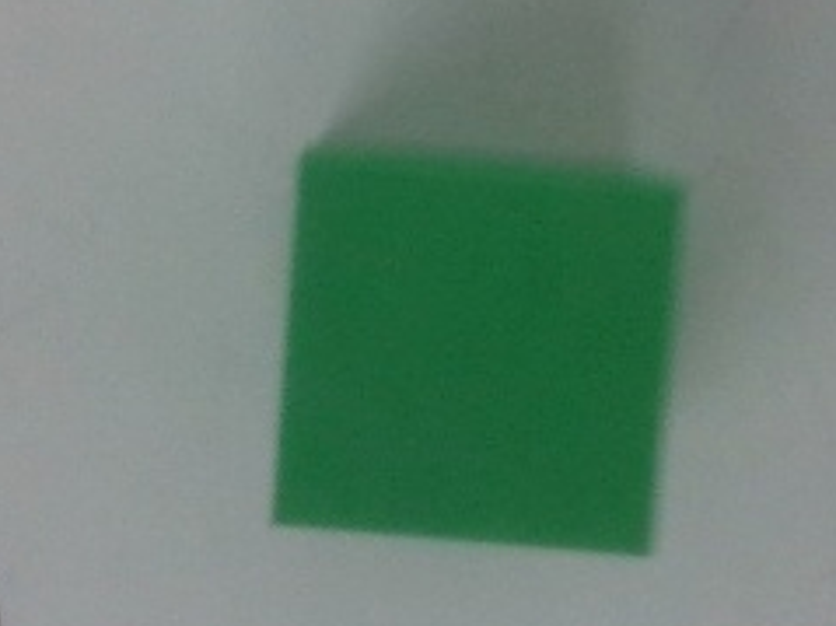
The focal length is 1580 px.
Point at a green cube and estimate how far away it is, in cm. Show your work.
Location: (480, 264)
Edges: (289, 332), (665, 365)
Size in pixels = sqrt((665 - 289)^2 + (365 - 332)^2) = 377 px
True size ≈ 4.8 cm
Depth = focal length * true size / size in pixels = 1580 * 4.8 / 377 = 20.1 cm
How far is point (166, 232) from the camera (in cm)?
24.5
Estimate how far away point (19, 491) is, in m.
0.249
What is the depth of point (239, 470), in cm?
24.9
